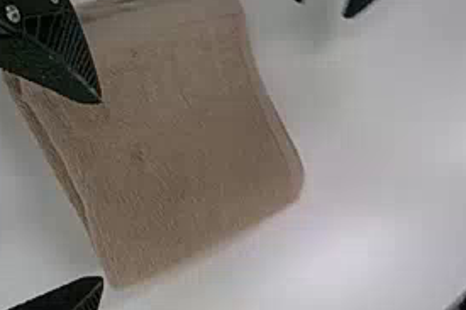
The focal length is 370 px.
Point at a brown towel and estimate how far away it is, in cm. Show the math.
Position in the image: (175, 160)
Opposite edges: (56, 173), (255, 70)
Size in pixels = √((255 - 56)² + (173 - 70)²) = 224 px
Physical size ≈ 17.4 cm
Distance from the camera = focal length × physical size / size in pixels = 370 × 17.4 / 224 = 28.7 cm
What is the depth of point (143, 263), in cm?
26.1
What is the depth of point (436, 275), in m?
0.49
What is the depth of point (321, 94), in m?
0.37
